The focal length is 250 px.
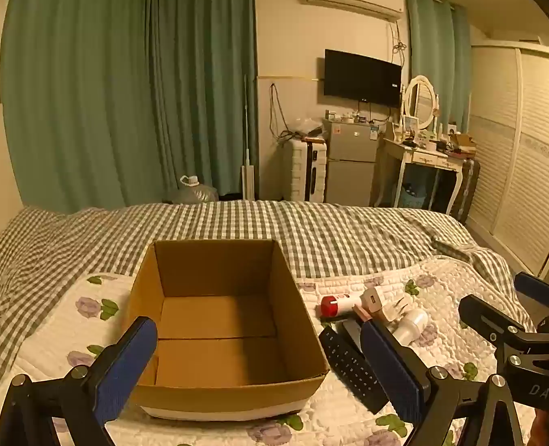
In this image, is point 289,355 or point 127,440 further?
point 289,355

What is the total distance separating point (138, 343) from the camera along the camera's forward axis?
0.080m

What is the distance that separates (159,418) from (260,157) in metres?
2.174

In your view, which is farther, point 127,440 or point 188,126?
point 188,126

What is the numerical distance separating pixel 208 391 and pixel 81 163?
138.4cm

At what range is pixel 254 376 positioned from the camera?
27.2 cm

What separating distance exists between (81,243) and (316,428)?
582 mm

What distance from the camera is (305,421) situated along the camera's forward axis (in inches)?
8.65

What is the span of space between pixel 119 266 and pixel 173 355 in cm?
22.4

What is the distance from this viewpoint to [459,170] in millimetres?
1770

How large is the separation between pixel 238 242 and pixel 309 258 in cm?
17.6

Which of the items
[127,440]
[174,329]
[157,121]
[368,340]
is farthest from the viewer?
[157,121]

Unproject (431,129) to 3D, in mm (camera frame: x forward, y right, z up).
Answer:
(1955, 1523, 940)

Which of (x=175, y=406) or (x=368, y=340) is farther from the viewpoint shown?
(x=175, y=406)

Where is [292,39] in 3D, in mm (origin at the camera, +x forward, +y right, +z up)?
(1717, 184, 1580)

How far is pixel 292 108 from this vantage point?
2.001 meters

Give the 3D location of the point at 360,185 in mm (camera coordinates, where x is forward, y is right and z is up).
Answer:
(1976, 711, 316)

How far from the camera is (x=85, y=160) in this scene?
104.6 cm

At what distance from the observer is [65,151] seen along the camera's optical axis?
88.4 cm

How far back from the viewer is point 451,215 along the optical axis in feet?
6.698

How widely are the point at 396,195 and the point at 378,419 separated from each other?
199.3cm

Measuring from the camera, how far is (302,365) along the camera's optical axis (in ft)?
0.776

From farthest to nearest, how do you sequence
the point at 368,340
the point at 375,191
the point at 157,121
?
1. the point at 375,191
2. the point at 157,121
3. the point at 368,340
